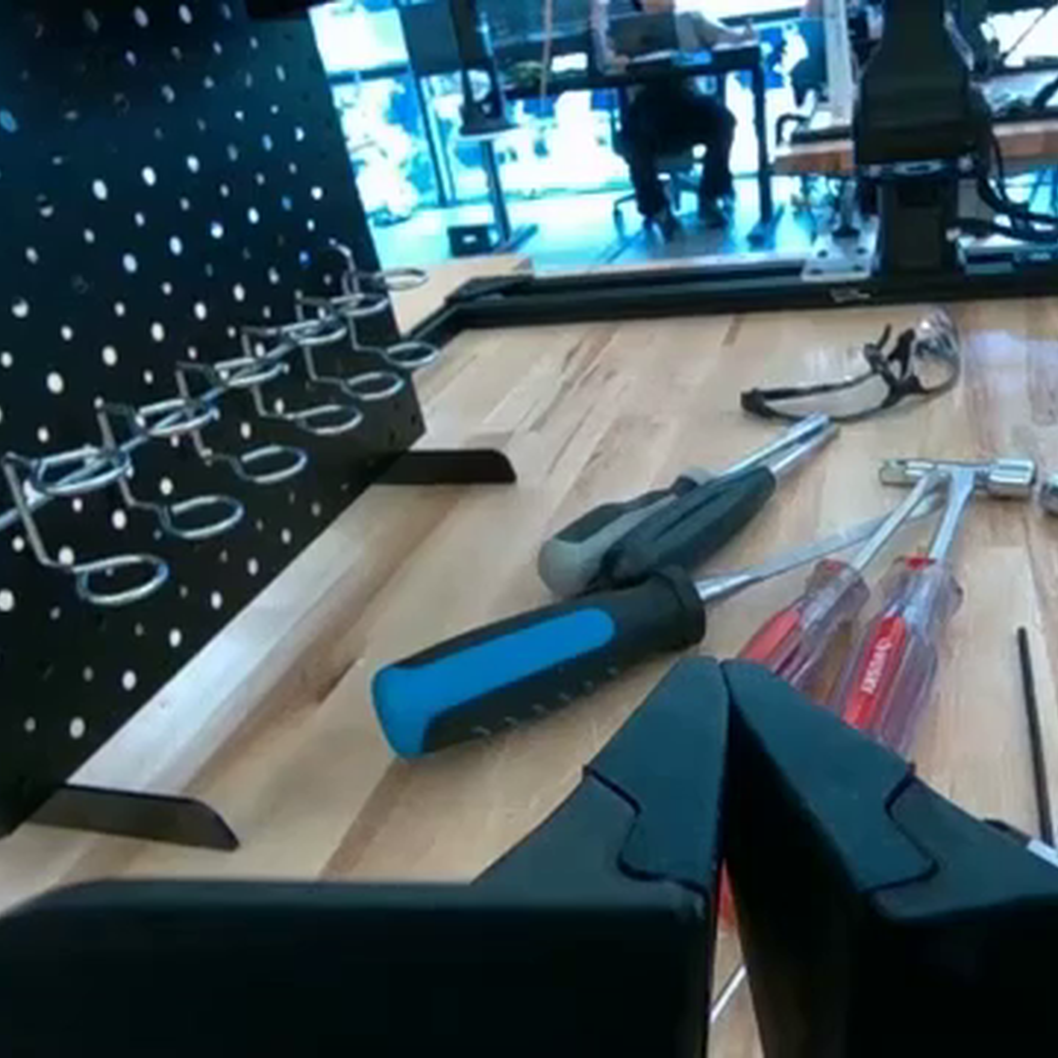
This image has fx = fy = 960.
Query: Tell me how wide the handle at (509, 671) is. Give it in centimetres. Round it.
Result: 3 cm.
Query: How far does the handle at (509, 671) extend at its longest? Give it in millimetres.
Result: 125 mm.
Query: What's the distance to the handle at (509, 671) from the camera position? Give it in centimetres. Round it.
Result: 33 cm.
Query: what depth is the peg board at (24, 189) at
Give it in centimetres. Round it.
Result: 30 cm.
